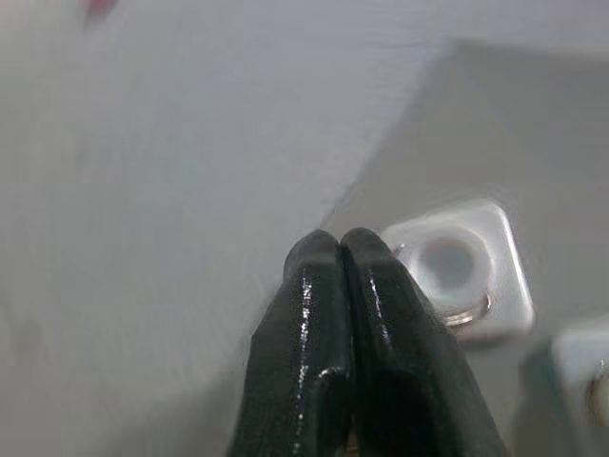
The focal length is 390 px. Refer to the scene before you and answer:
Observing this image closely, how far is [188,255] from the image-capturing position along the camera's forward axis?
0.647 feet

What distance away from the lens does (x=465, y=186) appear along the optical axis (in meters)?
0.133

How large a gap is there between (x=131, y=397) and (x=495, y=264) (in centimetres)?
16.6

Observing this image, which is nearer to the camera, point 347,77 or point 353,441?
point 353,441

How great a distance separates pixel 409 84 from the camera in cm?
16.8

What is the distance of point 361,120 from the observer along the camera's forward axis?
175 millimetres

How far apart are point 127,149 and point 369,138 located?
0.184 metres

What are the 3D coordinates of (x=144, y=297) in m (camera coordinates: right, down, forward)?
(-0.084, 0.039, 0.201)

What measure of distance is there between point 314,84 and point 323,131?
3.2 centimetres

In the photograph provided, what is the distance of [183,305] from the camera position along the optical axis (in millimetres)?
185

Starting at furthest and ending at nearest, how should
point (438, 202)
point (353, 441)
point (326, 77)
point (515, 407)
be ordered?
point (326, 77) > point (438, 202) > point (515, 407) > point (353, 441)

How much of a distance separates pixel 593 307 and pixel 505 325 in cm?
2.2

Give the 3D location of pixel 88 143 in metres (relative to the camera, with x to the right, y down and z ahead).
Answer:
(-0.171, -0.063, 0.307)

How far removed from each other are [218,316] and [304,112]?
0.350 ft

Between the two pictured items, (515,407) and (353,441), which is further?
(515,407)

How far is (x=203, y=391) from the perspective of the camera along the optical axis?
0.525 feet

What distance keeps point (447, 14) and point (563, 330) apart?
0.140m

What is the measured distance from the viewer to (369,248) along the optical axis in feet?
0.273

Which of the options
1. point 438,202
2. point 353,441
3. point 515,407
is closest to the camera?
point 353,441

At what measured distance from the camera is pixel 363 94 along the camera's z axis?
180 millimetres

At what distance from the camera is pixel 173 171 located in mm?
232

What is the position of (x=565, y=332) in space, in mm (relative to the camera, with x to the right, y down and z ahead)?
(70, 30, 104)

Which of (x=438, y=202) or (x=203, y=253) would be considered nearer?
(x=438, y=202)
